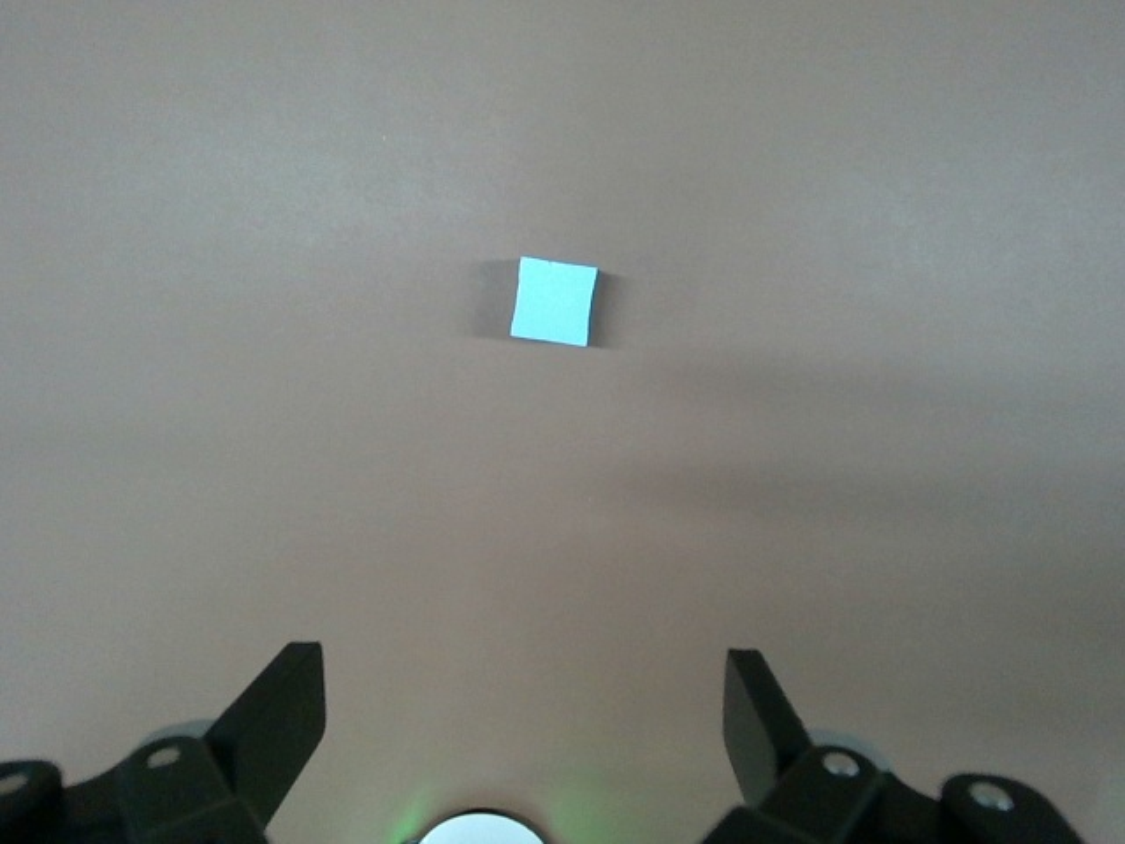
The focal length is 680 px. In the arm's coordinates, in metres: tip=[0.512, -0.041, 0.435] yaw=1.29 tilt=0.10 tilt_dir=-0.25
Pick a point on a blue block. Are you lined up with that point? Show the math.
Blue block: pixel (556, 291)
Going straight down, the gripper lands at: (554, 407)
Gap right in the image ≈ 0.005 m
Gap up in the image ≈ 0.098 m
Image right, in the arm's axes = (cos(yaw), sin(yaw)) = (cos(1.29), sin(1.29)) = (0.277, 0.961)
Image up, in the arm's axes = (-sin(yaw), cos(yaw)) = (-0.961, 0.277)
Move = gap right · image right + gap up · image up = 0.005 · (0.277, 0.961) + 0.098 · (-0.961, 0.277) = (-0.093, 0.032) m
Target = tip + move = (0.512, -0.041) + (-0.093, 0.032) = (0.419, -0.009) m
Length of the move = √((-0.093)² + 0.032²) = 0.098 m
Lined up (within 0.02 m)? 0.098 ≥ 0.02, so no
